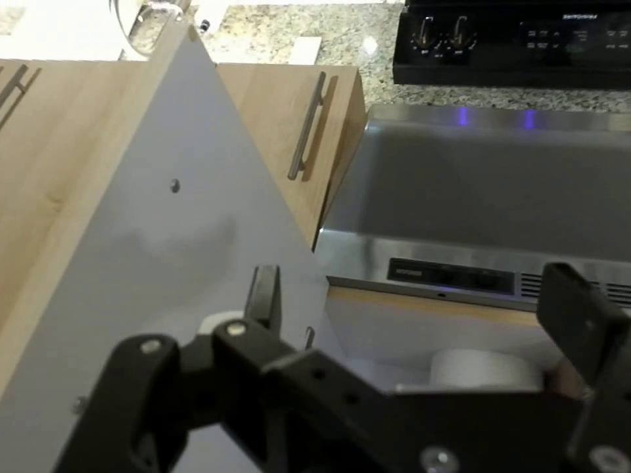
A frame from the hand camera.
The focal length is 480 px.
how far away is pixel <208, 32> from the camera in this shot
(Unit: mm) 1336mm
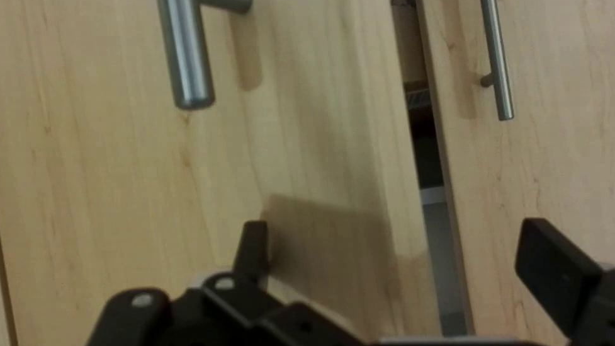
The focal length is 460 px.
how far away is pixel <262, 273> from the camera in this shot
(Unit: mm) 130mm
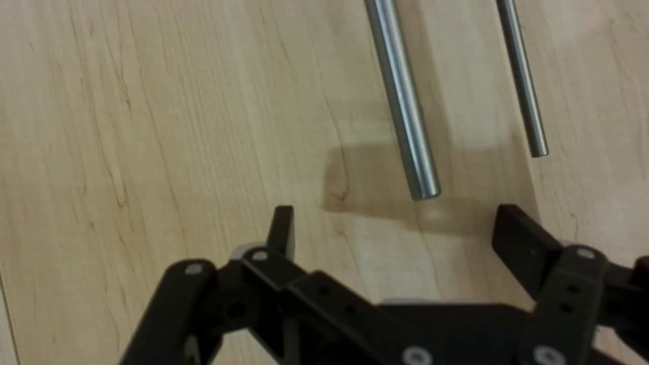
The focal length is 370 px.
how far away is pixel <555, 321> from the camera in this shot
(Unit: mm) 80mm
